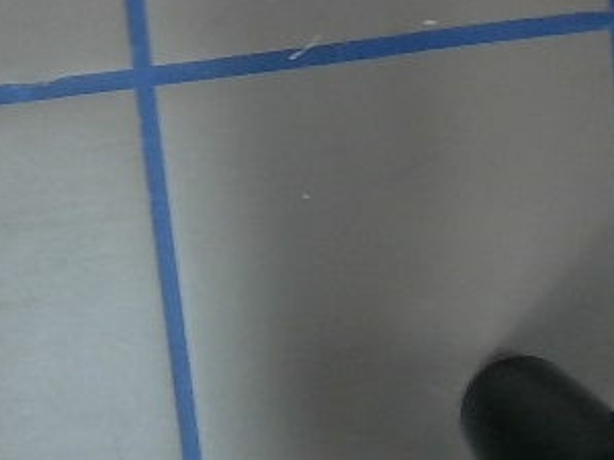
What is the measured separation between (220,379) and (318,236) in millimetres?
90

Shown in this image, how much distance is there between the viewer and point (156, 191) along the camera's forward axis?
478mm

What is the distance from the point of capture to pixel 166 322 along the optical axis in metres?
0.49

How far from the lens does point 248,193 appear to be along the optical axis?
48.0 cm

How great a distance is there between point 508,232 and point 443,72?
0.09 metres

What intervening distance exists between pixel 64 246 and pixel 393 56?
19.3 cm

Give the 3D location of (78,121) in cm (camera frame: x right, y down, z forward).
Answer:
(-11.4, -5.4, 47.2)

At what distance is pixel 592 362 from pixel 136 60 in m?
0.28

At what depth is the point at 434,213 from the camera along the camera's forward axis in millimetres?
487

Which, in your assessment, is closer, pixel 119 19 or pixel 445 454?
pixel 119 19

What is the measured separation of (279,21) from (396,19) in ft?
0.19

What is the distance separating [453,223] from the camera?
48.8 centimetres

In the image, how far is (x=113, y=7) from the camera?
465 mm

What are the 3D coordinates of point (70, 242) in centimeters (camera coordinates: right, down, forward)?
(-12.0, 0.6, 47.9)

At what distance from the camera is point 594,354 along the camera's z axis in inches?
19.72

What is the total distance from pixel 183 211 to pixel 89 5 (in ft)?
0.37

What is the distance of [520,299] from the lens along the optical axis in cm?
49.5

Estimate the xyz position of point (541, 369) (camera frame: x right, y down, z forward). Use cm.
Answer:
(11.7, 7.0, 47.7)

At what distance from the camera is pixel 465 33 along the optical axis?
1.561 ft
